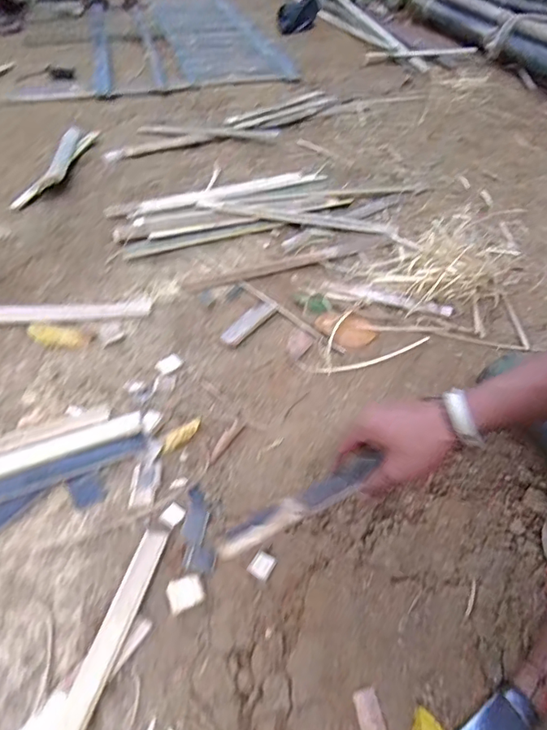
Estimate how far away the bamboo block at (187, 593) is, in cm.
49.1
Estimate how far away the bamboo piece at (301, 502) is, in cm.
49.1
